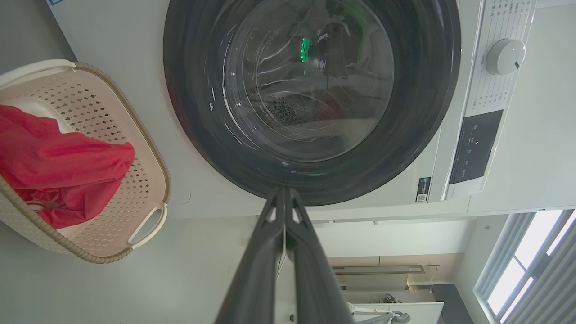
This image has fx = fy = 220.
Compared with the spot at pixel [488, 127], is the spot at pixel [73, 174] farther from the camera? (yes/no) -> no
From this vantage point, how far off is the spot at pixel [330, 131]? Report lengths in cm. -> 43.7
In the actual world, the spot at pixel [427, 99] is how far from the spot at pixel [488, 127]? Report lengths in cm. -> 15.2
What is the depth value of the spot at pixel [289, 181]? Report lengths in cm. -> 43.1
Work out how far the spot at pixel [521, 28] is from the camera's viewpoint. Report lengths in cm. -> 29.6
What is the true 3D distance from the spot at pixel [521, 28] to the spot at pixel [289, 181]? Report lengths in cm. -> 43.1
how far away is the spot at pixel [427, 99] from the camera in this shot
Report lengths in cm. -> 32.5
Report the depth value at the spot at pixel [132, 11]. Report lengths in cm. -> 33.3
